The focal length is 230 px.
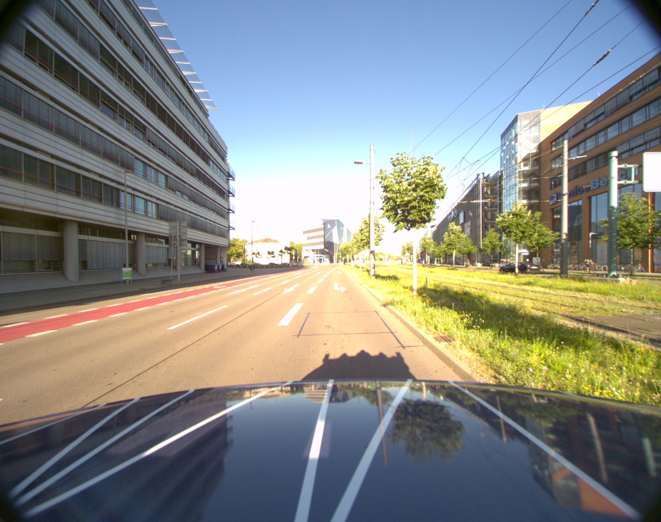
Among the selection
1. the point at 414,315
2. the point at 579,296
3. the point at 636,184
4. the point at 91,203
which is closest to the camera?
the point at 414,315

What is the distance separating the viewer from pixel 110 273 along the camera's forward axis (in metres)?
17.9

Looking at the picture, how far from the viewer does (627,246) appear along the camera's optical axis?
21.0 meters

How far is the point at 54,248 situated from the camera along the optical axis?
14.2m

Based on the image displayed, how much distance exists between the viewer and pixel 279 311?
7.95 m

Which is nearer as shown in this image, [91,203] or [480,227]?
[91,203]

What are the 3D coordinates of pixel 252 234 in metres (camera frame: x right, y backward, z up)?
(-13.31, -39.14, 4.94)

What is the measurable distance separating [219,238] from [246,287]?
24.6 metres

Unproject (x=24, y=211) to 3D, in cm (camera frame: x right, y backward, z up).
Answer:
(-1572, -1186, 265)

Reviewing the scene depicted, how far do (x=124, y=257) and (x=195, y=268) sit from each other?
11404 millimetres

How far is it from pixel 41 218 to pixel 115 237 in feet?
18.5

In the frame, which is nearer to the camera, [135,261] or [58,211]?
[58,211]

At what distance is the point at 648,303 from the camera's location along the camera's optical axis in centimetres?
905

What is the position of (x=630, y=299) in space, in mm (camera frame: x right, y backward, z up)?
(12425, -9643, -1504)

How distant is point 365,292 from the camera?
11759mm

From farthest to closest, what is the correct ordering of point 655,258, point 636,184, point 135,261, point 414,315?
point 655,258, point 135,261, point 636,184, point 414,315

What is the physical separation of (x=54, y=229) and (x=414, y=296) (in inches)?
840

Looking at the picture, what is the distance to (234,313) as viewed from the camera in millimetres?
8042

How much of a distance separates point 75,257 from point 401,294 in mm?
19951

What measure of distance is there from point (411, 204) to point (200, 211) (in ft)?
99.7

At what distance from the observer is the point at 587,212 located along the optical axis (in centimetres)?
3312

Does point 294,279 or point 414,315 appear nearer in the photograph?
point 414,315

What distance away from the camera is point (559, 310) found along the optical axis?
7.98 meters
